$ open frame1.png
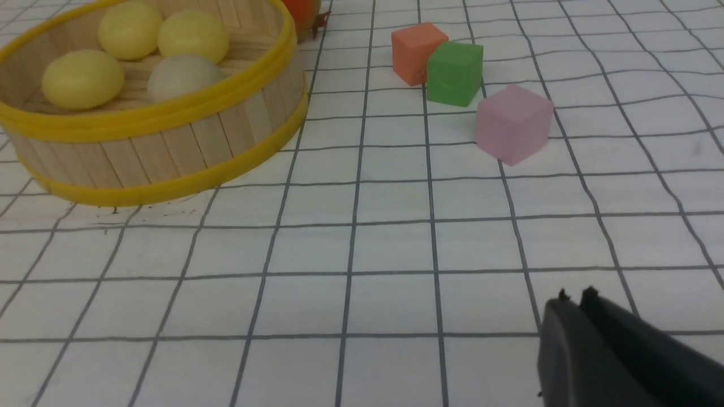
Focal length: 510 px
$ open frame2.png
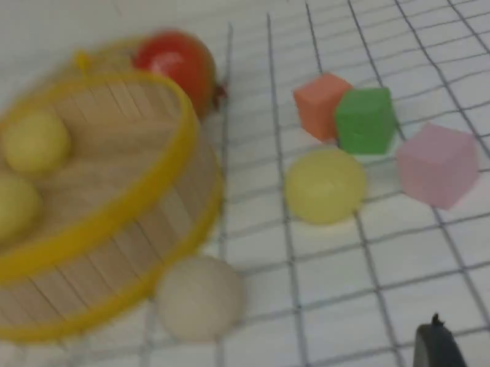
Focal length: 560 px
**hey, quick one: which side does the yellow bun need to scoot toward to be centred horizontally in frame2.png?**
Right.

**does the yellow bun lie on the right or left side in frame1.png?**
Left.

